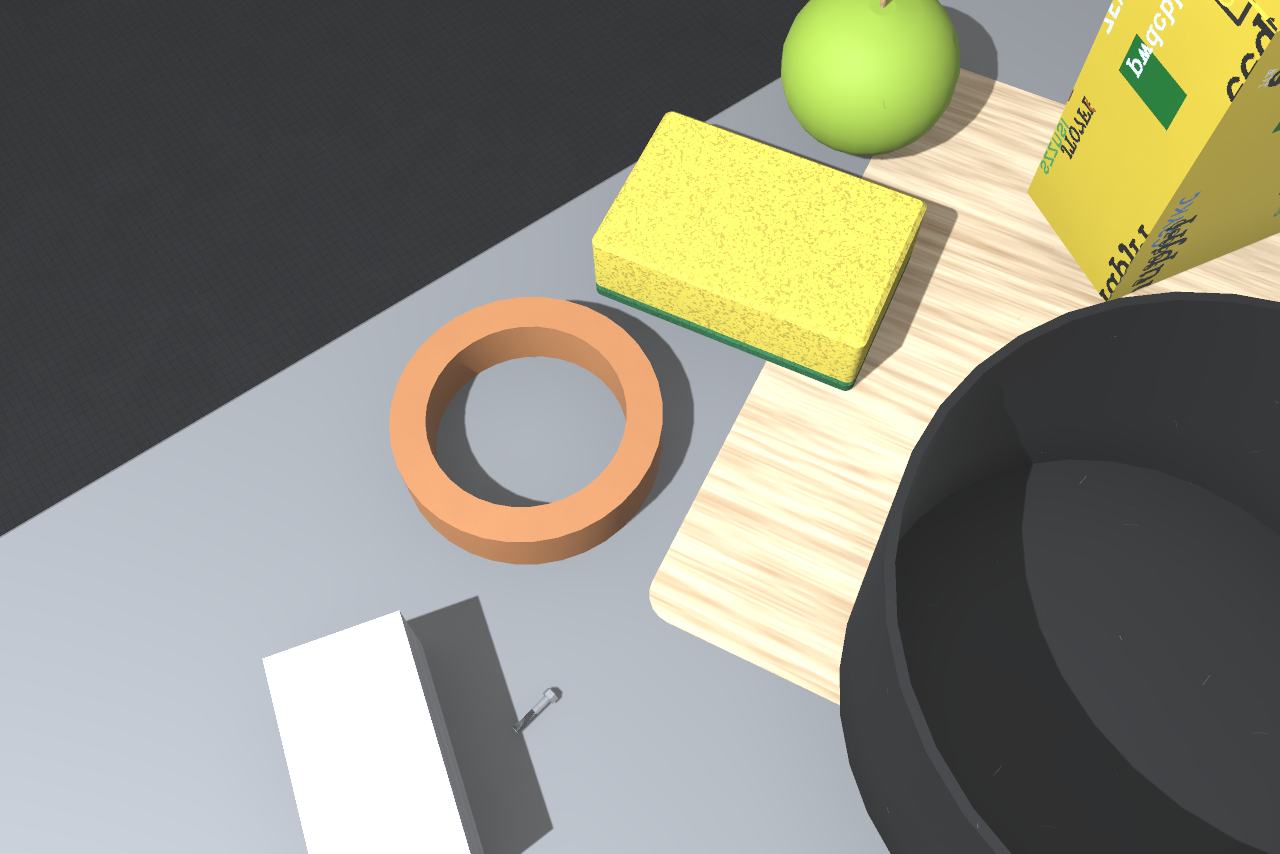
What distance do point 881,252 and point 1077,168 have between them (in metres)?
0.090

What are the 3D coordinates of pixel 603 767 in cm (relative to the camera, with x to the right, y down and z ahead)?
(-1.3, 11.9, 42.0)

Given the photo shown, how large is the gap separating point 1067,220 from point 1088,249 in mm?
16

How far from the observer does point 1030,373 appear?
15.14 inches

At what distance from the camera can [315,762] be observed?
38.0 centimetres

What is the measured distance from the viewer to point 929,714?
42.2cm

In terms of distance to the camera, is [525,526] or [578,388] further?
[578,388]

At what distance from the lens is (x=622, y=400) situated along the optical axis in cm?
47.1

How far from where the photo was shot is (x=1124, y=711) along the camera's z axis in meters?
0.421

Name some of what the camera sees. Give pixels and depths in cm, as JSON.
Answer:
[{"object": "sponge", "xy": [757, 248], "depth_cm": 46.7}]

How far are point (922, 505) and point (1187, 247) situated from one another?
0.522ft

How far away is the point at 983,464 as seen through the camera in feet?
1.461

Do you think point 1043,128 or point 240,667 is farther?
point 1043,128

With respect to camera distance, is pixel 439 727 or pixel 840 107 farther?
pixel 840 107

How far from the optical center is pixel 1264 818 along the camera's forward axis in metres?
0.405

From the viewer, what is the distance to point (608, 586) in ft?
1.473

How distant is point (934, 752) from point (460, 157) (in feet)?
4.615

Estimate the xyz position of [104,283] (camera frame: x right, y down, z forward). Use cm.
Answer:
(-67.9, -18.2, 152.8)
